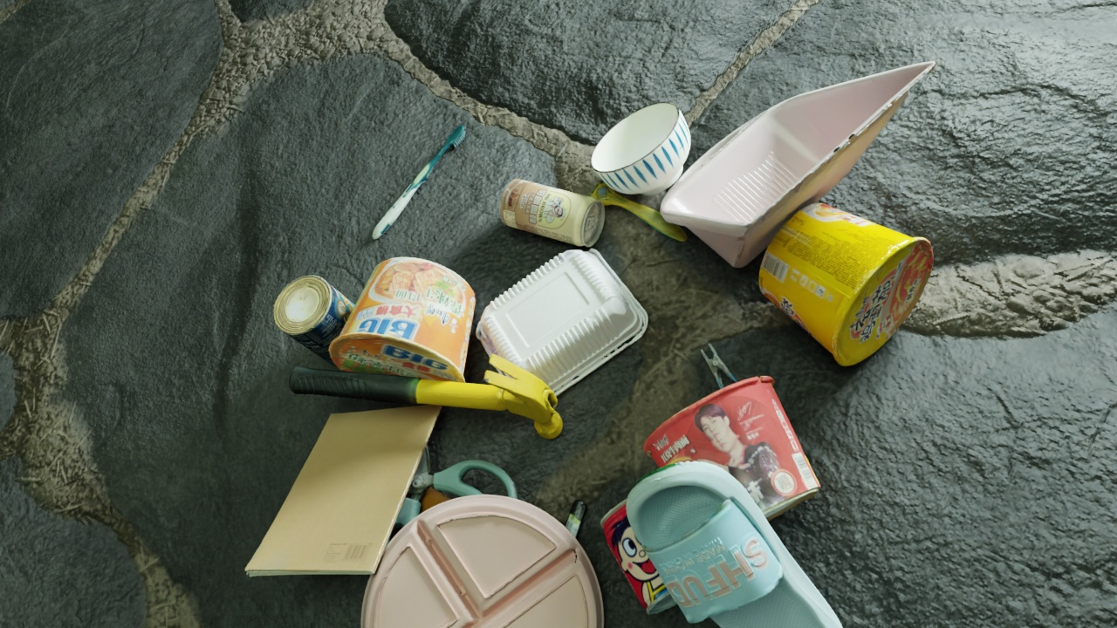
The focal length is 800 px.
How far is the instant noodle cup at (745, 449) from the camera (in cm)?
72.7
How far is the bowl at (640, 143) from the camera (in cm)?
91.8
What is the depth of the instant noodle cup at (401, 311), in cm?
88.8
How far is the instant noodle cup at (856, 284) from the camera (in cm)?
77.2
